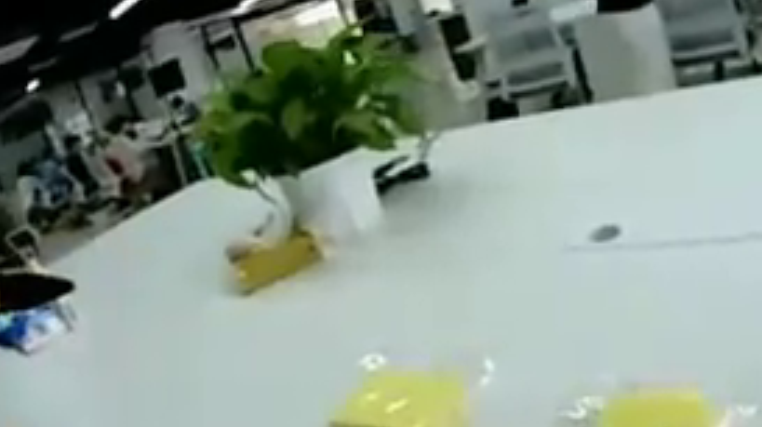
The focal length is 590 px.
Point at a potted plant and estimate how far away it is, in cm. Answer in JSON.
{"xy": [288, 129], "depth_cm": 78.7}
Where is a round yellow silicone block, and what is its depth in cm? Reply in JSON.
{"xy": [648, 414], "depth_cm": 29.6}
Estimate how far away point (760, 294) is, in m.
0.393
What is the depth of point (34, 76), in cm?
537.1
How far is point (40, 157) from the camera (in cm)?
542.5
